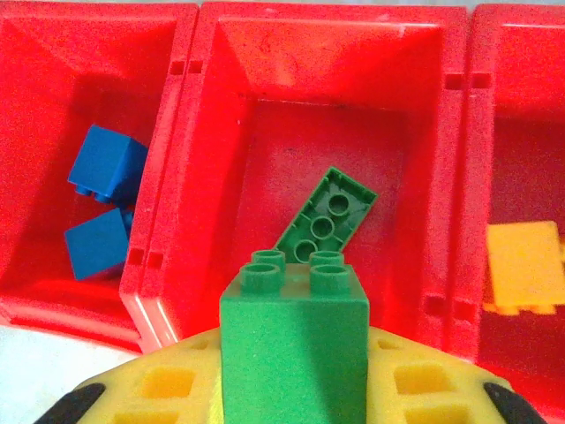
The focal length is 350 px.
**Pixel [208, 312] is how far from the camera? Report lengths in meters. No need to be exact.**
Around 0.20 m.

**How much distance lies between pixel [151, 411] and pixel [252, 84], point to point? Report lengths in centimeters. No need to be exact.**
Just about 19 cm.

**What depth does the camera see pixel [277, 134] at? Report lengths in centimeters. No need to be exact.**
Looks like 23 cm.

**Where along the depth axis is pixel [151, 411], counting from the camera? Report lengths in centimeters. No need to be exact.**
Around 6 cm.

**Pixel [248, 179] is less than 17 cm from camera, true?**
No

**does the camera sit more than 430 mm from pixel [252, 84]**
No

